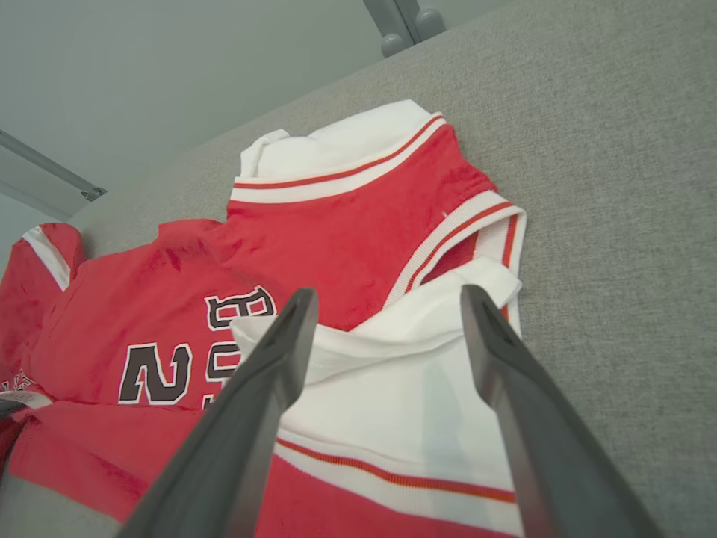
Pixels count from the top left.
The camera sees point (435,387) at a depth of 0.146 m.
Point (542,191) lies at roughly 0.170 m from the camera.
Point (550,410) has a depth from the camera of 0.067 m.
